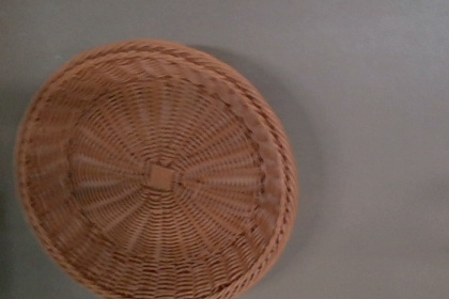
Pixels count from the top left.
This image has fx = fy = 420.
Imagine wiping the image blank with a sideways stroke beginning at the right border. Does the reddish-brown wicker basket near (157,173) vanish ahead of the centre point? no
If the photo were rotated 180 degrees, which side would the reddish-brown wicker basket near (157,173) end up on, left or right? right
